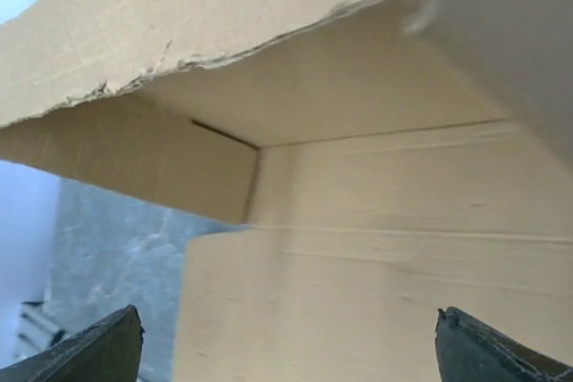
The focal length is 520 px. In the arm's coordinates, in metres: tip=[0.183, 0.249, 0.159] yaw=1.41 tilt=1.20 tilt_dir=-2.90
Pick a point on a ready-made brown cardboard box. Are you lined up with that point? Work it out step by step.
Ready-made brown cardboard box: pixel (309, 311)
Spot straight below the gripper: (497, 327)
Error right in the picture ≈ -0.123 m
Error up in the picture ≈ 0.013 m
Picture right, in the arm's axes = (cos(yaw), sin(yaw)) = (cos(1.41), sin(1.41)) = (0.160, 0.987)
Picture up, in the arm's axes = (-sin(yaw), cos(yaw)) = (-0.987, 0.160)
Move = error right × picture right + error up × picture up = -0.123 × (0.160, 0.987) + 0.013 × (-0.987, 0.160) = (-0.033, -0.119) m
New position = tip + move = (0.183, 0.249) + (-0.033, -0.119) = (0.150, 0.130) m
Distance to move = √((-0.033)² + (-0.119)²) = 0.123 m
Lined up (within 0.02 m)? 0.123 ≥ 0.02, so no
